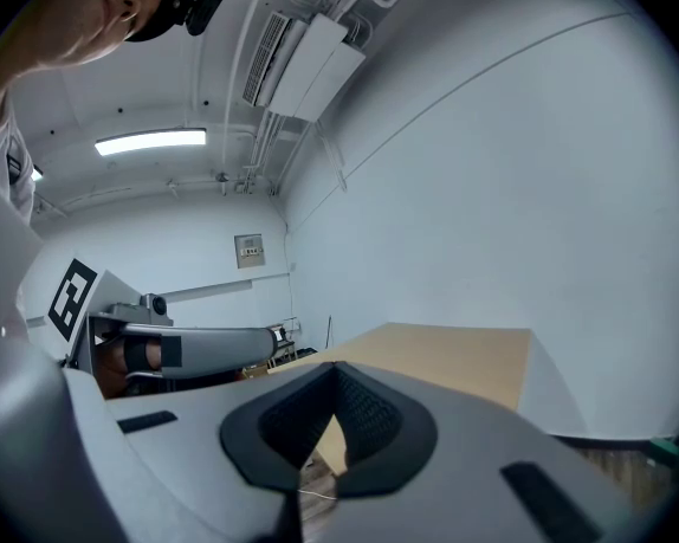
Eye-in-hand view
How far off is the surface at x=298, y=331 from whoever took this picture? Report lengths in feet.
The surface at x=298, y=331 lies at roughly 10.3 feet from the camera.

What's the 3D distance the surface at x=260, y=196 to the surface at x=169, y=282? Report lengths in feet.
Measured point to point, the surface at x=260, y=196 and the surface at x=169, y=282 are 6.8 feet apart.

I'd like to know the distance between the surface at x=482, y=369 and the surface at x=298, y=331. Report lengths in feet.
Taking depth into account, the surface at x=482, y=369 and the surface at x=298, y=331 are 9.9 feet apart.

